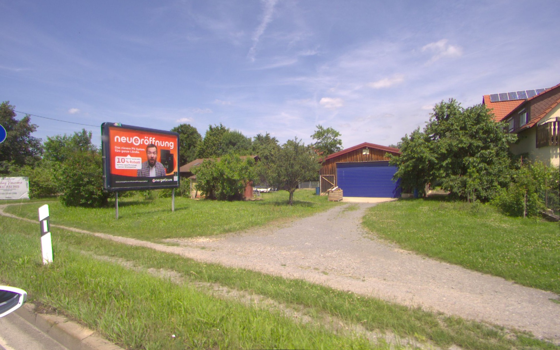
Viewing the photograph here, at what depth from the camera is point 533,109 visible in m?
17.7

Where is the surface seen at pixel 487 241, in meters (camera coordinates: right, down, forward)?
(5.44, 1.55, 7.54)

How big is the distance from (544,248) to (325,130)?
54.7m

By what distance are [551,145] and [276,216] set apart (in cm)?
1424

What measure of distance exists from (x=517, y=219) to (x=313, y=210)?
32.1 ft

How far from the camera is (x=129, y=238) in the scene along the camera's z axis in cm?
931

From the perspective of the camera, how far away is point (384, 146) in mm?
25710

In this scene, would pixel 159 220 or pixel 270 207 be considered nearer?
pixel 159 220

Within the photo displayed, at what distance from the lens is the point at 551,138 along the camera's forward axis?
14402 millimetres

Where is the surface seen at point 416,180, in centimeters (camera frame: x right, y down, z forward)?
(1006, 5, 2110)

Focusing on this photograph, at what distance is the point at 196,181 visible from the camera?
25.4m

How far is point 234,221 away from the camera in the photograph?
12.3 metres

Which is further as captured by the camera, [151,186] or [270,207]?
[270,207]

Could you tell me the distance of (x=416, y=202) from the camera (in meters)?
19.1

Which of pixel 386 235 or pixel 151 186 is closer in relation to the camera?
pixel 386 235

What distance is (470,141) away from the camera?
17998mm

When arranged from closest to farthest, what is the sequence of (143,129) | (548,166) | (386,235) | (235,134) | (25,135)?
(386,235) → (143,129) → (548,166) → (25,135) → (235,134)

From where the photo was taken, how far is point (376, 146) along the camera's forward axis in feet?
85.5

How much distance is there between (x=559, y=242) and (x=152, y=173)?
1516cm

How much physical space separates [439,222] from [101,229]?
1250 centimetres

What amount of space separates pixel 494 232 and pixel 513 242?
1.36 metres

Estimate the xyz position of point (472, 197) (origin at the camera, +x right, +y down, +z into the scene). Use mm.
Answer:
(11594, 975, 17245)

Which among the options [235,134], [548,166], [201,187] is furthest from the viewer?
[235,134]
